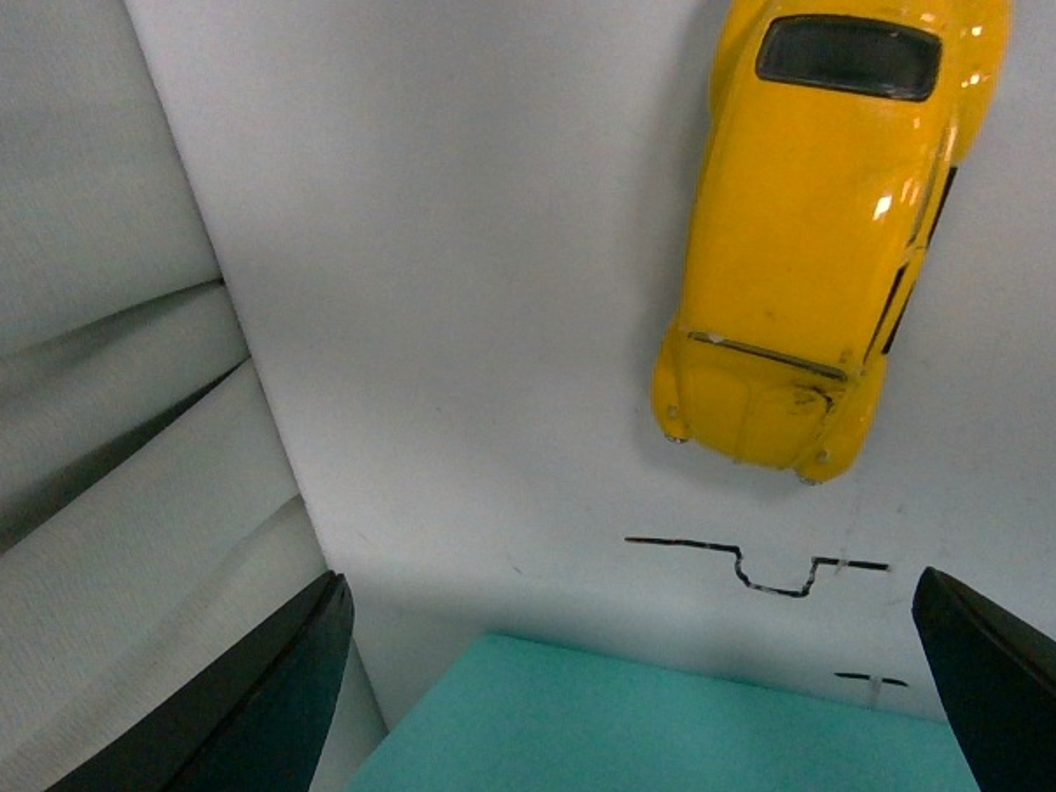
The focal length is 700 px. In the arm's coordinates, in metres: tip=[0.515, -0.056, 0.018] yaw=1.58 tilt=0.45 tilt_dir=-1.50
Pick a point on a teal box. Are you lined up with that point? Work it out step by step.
Teal box: pixel (647, 743)
Going straight down, the gripper lands at: (716, 409)
Offset right in the picture ≈ -0.003 m
Offset up in the picture ≈ -0.105 m
Picture right, in the arm's axes = (cos(yaw), sin(yaw)) = (cos(1.58), sin(1.58)) = (-0.009, 1.000)
Picture up, in the arm's axes = (-sin(yaw), cos(yaw)) = (-1.000, -0.009)
Move = offset right × picture right + offset up × picture up = -0.003 × (-0.009, 1.000) + (-0.105) × (-1.000, -0.009) = (0.105, -0.002) m
Goal = tip + move = (0.515, -0.056) + (0.105, -0.002) = (0.620, -0.058) m
Length of the move = √(0.105² + (-0.002)²) = 0.105 m
Lined up (within 0.02 m)? 0.105 ≥ 0.02, so no
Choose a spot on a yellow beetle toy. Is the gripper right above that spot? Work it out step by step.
Yellow beetle toy: pixel (822, 229)
Going straight down, the gripper lands at: (716, 409)
Offset right in the picture ≈ 0.013 m
Offset up in the picture ≈ 0.042 m
Picture right, in the arm's axes = (cos(yaw), sin(yaw)) = (cos(1.58), sin(1.58)) = (-0.009, 1.000)
Picture up, in the arm's axes = (-sin(yaw), cos(yaw)) = (-1.000, -0.009)
Move = offset right × picture right + offset up × picture up = 0.013 × (-0.009, 1.000) + 0.042 × (-1.000, -0.009) = (-0.042, 0.013) m
Goal = tip + move = (0.515, -0.056) + (-0.042, 0.013) = (0.473, -0.043) m
Length of the move = √((-0.042)² + 0.013²) = 0.044 m
Lined up (within 0.02 m)? 0.044 ≥ 0.02, so no
